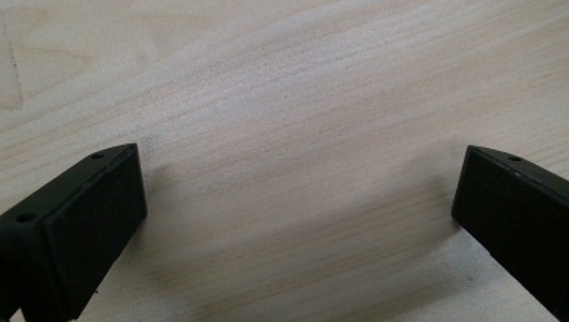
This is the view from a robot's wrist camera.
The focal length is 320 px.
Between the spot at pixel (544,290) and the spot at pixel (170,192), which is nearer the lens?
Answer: The spot at pixel (544,290)
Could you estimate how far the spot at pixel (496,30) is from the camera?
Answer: About 10.8cm
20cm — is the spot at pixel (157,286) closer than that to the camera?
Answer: Yes
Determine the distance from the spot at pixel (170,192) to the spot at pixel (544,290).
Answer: About 9.5cm
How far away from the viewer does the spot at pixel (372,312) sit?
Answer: About 9.4cm
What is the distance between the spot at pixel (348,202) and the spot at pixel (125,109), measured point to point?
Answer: About 7.7cm
